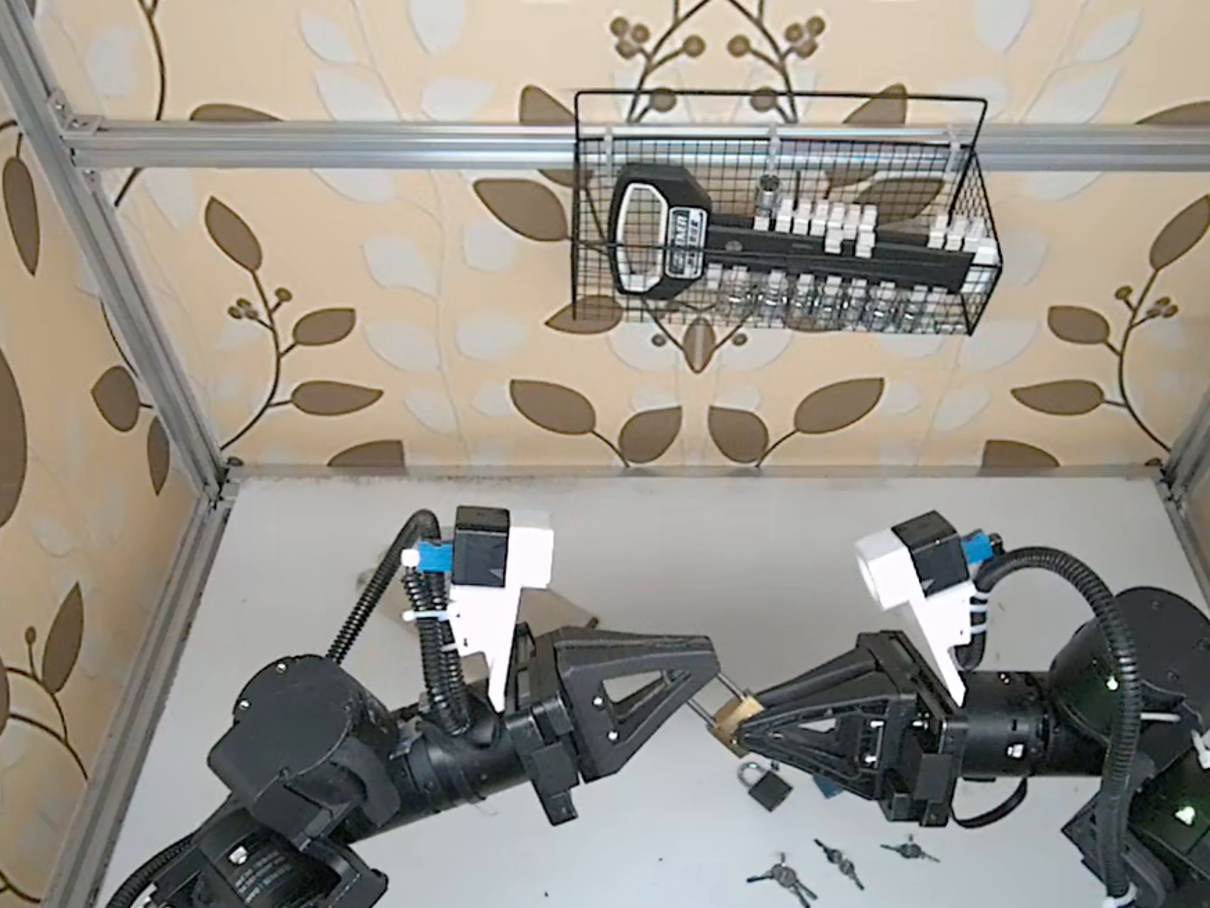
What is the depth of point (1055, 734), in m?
0.521
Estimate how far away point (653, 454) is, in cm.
124.9
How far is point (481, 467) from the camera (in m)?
1.258
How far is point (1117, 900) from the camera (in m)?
0.492
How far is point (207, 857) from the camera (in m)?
0.486
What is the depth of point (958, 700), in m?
0.505
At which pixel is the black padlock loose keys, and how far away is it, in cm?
(782, 871), 90.9 cm
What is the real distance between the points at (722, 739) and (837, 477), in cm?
75.5
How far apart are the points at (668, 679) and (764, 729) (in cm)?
5.7
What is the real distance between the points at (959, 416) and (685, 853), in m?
0.624
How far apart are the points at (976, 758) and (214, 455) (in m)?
1.034
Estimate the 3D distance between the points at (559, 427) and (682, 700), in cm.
76.6
